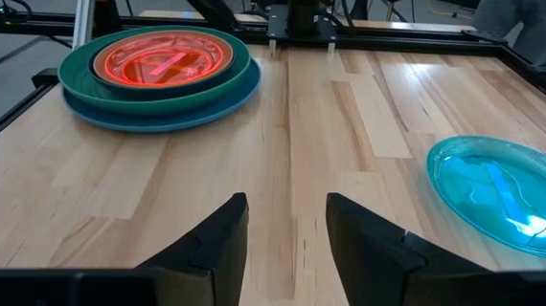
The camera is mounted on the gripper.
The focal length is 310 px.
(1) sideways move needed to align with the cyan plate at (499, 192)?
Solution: 22.2 centimeters to the right.
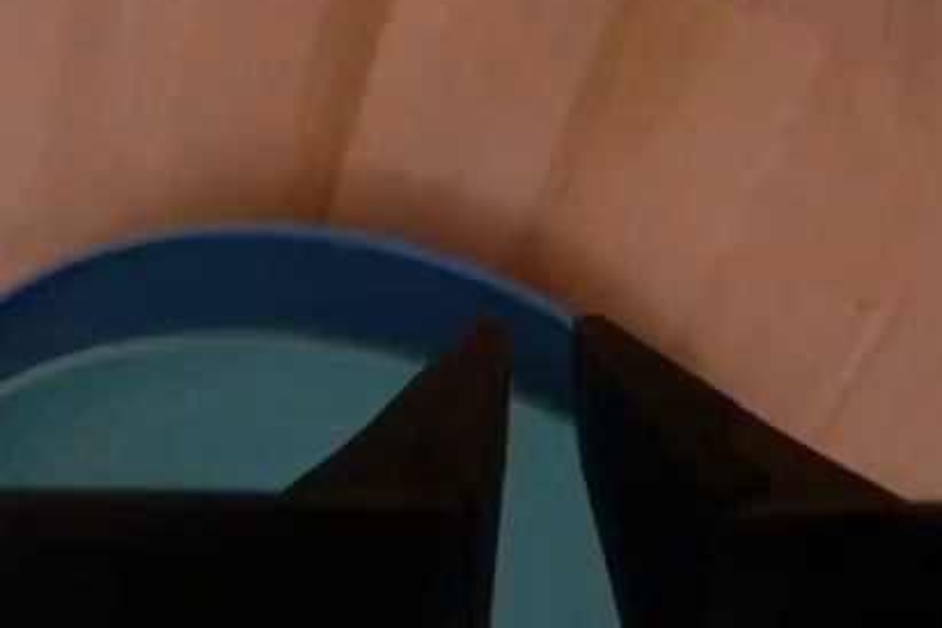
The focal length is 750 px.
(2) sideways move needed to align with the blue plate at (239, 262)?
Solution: 6.4 centimeters to the left.
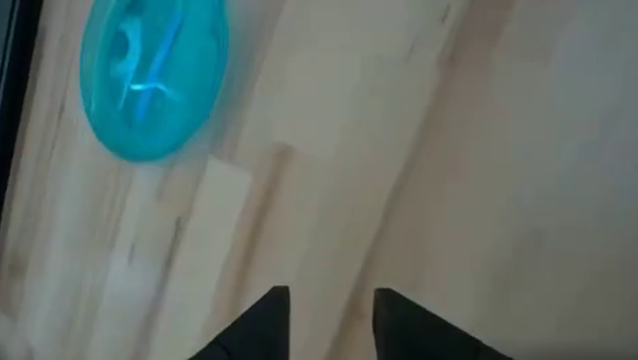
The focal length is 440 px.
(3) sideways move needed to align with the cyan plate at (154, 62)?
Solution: 12.0 centimeters to the left.
